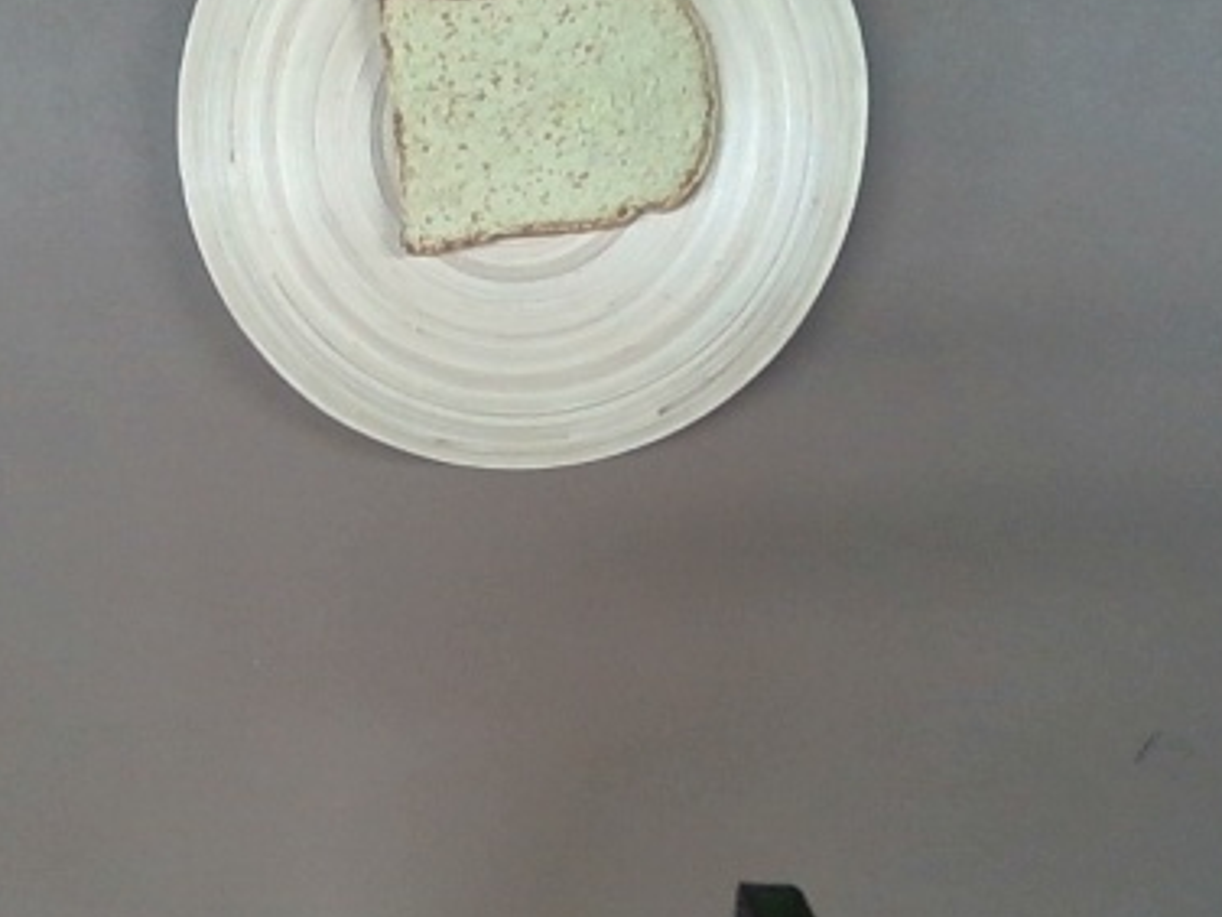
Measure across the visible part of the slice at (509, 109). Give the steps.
Actual size ≈ 14.2 cm
Edges: (394, 122), (718, 88)
Apparent size = √((718 - 394)² + (122 - 88)²) = 326 px
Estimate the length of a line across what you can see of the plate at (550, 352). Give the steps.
Actual size ≈ 29.9 cm
Edges: (180, 113), (866, 113)
Apparent size = 866 - 180 = 686 px
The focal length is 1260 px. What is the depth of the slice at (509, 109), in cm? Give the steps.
Distance from the camera = focal length · actual size / apparent size = 1260 · 14.2 / 326 = 54.9 cm
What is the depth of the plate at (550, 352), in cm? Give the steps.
Distance from the camera = focal length · actual size / apparent size = 1260 · 29.9 / 686 = 54.9 cm
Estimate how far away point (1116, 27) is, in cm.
56.4
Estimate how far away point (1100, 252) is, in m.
0.586
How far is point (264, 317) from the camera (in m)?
0.583
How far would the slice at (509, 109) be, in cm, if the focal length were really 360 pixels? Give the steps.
Distance from the camera = focal length · actual size / apparent size = 360 · 14.2 / 326 = 15.7 cm
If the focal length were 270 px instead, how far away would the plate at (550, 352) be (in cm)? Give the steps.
Distance from the camera = focal length · actual size / apparent size = 270 · 29.9 / 686 = 11.8 cm
